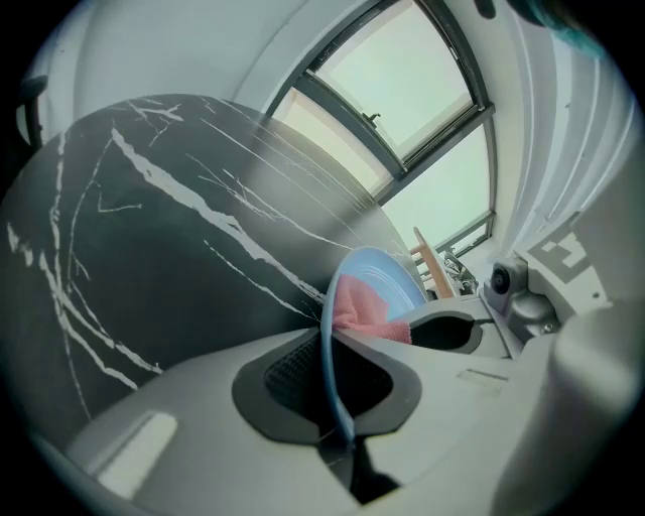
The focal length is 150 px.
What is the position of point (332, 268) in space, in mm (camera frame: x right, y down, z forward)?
(12, 16, 170)

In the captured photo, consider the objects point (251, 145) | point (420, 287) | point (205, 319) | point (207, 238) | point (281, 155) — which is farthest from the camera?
point (420, 287)

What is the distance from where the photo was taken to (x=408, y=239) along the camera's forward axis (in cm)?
168.0

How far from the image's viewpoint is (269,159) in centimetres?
21.2

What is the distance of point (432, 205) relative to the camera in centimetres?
124.9

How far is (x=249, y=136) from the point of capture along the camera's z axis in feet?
0.708

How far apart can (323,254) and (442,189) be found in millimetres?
1557

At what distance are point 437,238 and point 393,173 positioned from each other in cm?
143.1

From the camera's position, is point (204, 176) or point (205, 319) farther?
point (204, 176)

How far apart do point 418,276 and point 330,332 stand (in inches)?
16.87

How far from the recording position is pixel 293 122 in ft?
2.107

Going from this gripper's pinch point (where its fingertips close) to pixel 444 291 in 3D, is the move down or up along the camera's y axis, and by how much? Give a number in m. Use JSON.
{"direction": "down", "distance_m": 0.183}

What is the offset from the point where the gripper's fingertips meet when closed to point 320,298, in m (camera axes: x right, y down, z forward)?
(-0.008, -0.013, 0.027)

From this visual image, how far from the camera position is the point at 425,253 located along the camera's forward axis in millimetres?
977

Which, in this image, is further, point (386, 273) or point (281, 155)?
point (281, 155)

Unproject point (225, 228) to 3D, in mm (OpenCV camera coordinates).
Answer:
(-77, -21, 109)

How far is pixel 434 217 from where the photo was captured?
1405 mm

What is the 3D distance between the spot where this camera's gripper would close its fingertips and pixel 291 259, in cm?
6.7

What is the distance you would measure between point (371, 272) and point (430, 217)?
1693 millimetres

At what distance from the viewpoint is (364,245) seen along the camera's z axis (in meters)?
0.261

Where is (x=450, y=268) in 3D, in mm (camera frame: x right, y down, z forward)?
(1138, 122, 1099)

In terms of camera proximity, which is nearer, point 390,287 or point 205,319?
point 205,319

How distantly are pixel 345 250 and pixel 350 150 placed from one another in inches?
34.80

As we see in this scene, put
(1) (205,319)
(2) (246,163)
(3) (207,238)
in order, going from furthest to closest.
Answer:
(2) (246,163) > (3) (207,238) > (1) (205,319)

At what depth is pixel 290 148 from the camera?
300 mm

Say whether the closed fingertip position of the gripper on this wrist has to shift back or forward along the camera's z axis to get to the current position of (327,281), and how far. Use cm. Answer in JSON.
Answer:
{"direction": "forward", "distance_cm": 4.3}

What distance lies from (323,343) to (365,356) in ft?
0.129
